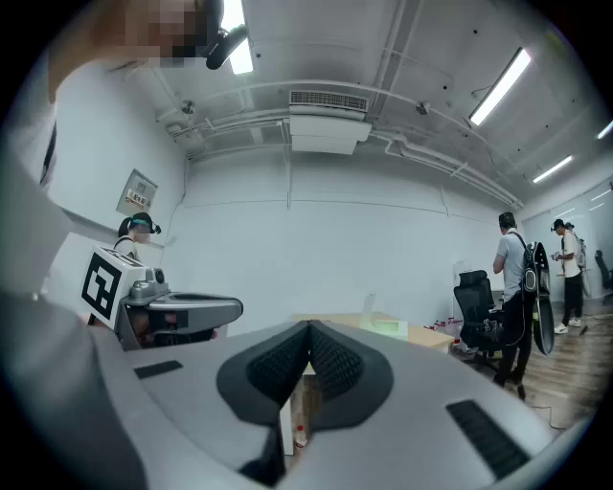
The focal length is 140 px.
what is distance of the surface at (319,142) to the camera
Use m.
1.657 m
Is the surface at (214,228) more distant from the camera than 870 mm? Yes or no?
yes
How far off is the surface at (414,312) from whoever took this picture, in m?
1.542 m
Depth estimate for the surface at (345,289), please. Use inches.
63.1 in
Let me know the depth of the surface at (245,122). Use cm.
149.8 cm
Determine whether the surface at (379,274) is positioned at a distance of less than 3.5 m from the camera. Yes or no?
yes
